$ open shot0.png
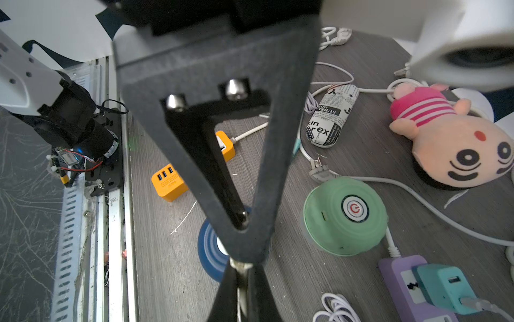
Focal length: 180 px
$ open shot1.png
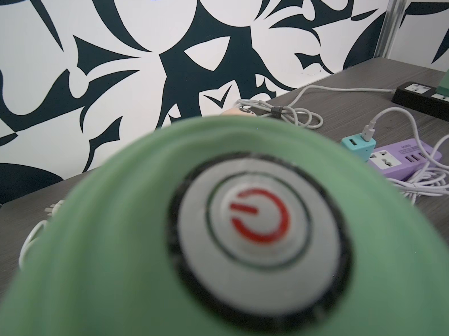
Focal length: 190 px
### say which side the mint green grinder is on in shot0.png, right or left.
right

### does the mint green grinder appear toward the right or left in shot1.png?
right

